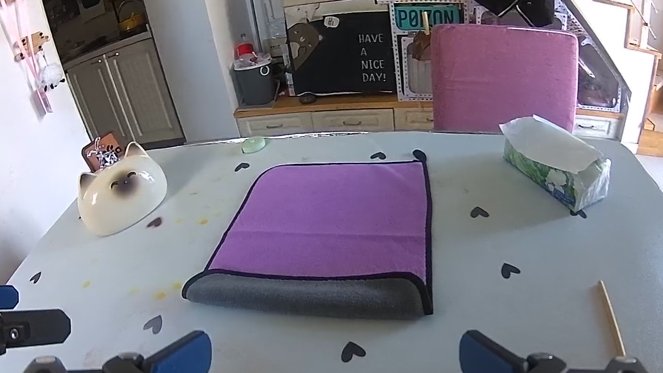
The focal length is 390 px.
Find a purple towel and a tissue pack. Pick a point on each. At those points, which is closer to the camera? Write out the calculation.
Purple towel: at (311, 230), depth ≈ 53.0 cm
Tissue pack: at (561, 163), depth ≈ 47.6 cm
Comparison: 47.6 < 53.0
Answer: tissue pack
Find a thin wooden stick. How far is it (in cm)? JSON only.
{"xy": [613, 322], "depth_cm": 34.2}
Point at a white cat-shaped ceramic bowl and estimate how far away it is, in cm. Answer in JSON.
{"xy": [118, 195], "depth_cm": 57.1}
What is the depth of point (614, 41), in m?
1.484
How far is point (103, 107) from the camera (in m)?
2.352
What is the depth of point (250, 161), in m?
0.718
